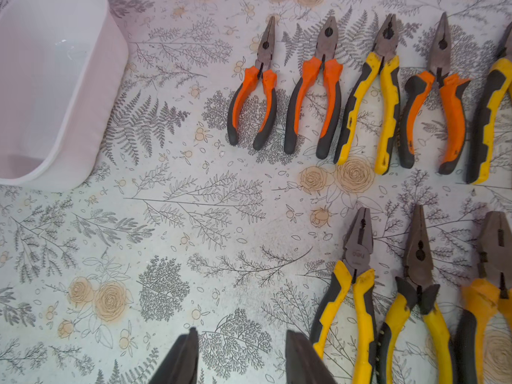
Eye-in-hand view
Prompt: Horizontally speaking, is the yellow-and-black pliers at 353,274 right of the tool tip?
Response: Yep

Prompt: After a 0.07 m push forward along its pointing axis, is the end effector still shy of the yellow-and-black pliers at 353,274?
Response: Yep

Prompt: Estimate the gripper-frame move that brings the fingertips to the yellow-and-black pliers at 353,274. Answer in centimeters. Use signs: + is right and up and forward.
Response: (10.2, -6.0, 11.3)

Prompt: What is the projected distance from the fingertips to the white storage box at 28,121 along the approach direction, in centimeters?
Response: 30.5

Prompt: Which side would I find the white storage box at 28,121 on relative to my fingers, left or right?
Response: left

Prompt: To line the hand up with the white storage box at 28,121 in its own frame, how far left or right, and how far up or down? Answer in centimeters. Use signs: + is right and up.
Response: (-30.3, 3.3)

